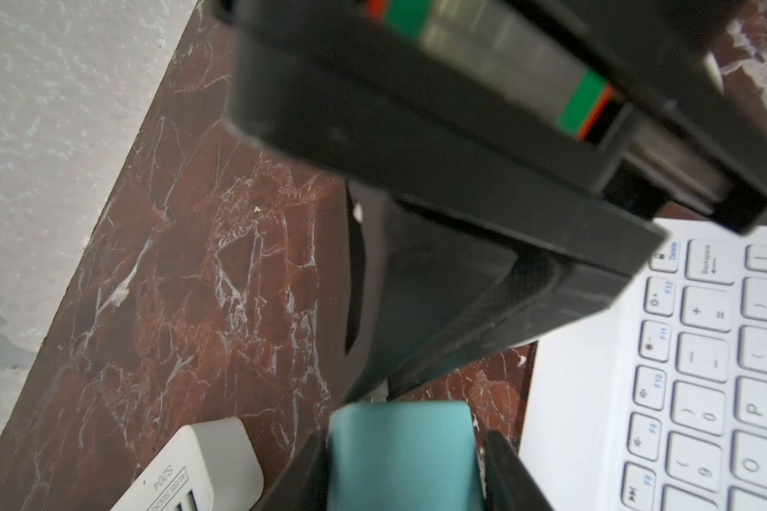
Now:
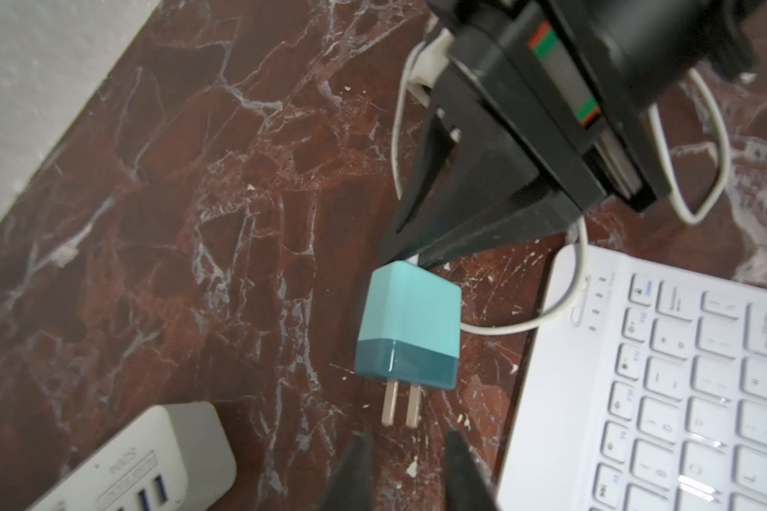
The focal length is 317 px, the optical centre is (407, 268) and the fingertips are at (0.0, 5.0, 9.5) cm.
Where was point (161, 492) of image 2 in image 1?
[193, 505]
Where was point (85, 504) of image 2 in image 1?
out of view
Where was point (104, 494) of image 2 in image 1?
[150, 508]
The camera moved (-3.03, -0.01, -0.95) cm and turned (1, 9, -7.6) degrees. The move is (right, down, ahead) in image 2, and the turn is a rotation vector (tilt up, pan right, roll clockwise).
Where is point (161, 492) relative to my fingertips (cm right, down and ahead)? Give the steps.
Same point in image 1: (193, 505)
Lens distortion: small
Without the rotation = (193, 505) rotated by (-1, -9, 7.6) degrees = (70, 510)
Shift in x = 70 - 161 = -91 px
Pixels from centre = 70 - 407 = -337 px
Depth = (focal length × move right - pixels from centre × move ahead) / shift = (317 × (-3.03) - (-337) × (-0.95)) / (-91) = (-960.51 - 320.15) / (-91) = -1280.66 / (-91) = 14.1 cm
Right of the camera ≈ -11.0 cm
Down from the camera ≈ 9.4 cm
From the fingertips = (right, down, depth) - fingertips = (-11.0, 9.4, 14.1) - (0.0, 5.0, 9.5) = (-11.0, 4.4, 4.6) cm
If I closed now, would that point be between the fingertips? no
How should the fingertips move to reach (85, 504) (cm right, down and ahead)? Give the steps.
Same point in image 1: out of view, so can't triangulate
Depth by eye ≈ 15.1 cm
Right of the camera ≈ -15.4 cm
Down from the camera ≈ 10.6 cm
From the fingertips = (right, down, depth) - fingertips = (-15.4, 10.6, 15.1) - (0.0, 5.0, 9.5) = (-15.4, 5.6, 5.6) cm
If I closed now, would that point be between the fingertips? no
